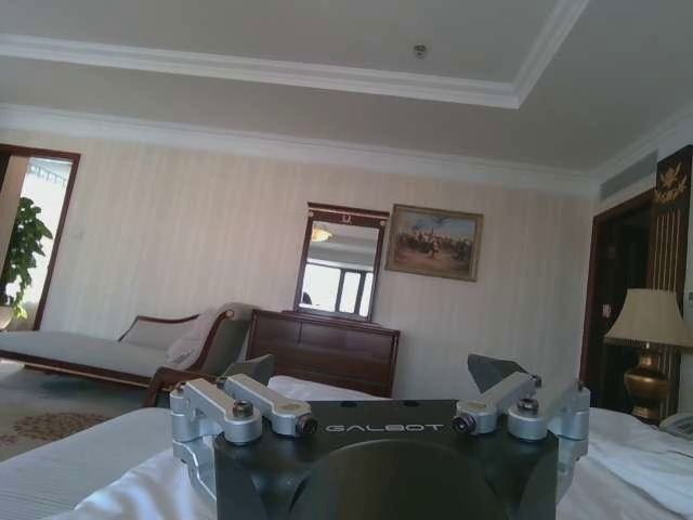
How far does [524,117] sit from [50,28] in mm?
3389

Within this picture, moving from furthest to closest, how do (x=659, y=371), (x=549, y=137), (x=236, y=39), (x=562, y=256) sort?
(x=562, y=256) > (x=549, y=137) > (x=236, y=39) > (x=659, y=371)

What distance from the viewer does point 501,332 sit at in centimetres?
362.2

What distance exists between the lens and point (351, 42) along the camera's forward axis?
263.6 centimetres

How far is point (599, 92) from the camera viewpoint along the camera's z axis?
2.591m

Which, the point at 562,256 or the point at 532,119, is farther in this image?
the point at 562,256

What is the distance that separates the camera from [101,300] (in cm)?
389.0

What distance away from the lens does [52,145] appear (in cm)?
412.6

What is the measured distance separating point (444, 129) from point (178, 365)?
2682 millimetres

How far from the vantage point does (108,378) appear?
3.074m

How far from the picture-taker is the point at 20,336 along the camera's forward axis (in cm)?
322.8

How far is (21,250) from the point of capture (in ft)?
14.242

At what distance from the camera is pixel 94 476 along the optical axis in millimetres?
1044

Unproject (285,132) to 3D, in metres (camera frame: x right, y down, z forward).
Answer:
(-0.566, -1.195, 3.848)

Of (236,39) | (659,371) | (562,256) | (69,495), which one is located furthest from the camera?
(562,256)

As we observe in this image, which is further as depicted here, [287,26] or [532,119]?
[532,119]

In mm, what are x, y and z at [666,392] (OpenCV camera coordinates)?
(1682, 675, 2233)

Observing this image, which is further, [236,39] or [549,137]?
[549,137]

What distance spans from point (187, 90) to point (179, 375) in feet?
7.833

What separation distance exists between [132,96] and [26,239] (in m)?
2.046

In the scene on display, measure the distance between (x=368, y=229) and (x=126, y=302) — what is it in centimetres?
230.4

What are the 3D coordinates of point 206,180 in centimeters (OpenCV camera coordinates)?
(-132.4, -79.2, 398.1)

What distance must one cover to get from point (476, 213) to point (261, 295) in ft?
6.694
